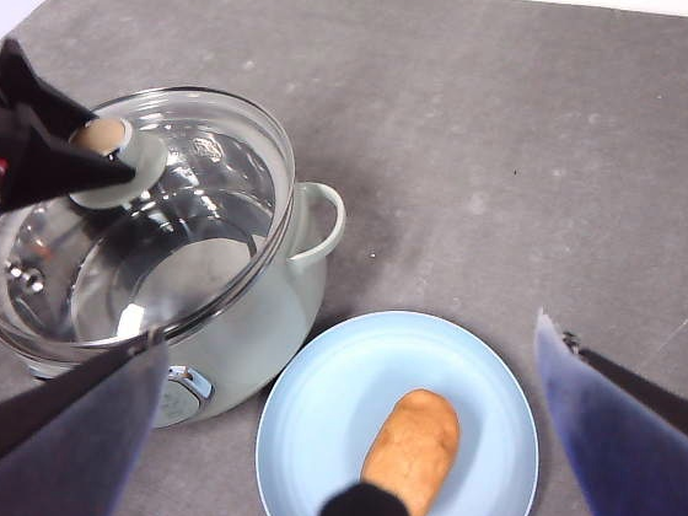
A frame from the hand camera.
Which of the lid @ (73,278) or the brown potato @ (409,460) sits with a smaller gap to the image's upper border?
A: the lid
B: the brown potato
A
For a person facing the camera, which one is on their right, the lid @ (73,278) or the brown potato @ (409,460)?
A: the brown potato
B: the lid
B
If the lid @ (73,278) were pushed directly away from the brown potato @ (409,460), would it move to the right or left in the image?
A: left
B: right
A
